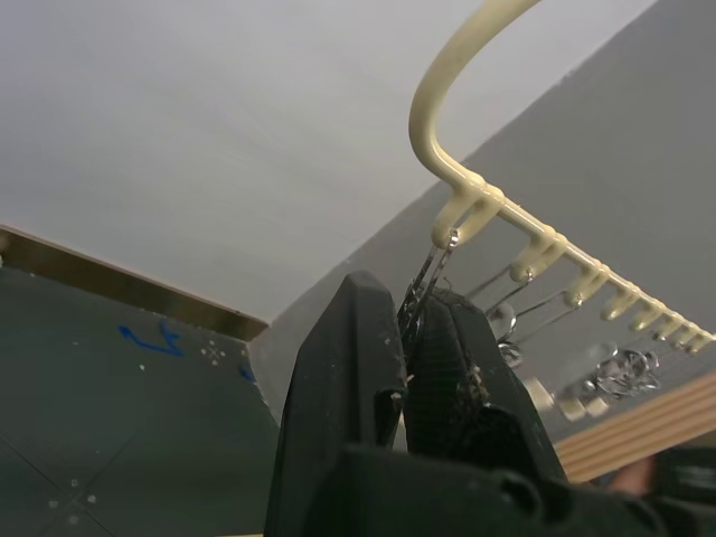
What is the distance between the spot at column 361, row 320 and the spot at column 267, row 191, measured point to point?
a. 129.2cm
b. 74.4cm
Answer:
b.
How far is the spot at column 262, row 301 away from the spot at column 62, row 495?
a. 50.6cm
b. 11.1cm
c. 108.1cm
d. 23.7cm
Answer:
a.
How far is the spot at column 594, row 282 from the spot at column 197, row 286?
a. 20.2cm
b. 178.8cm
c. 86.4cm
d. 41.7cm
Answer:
c.
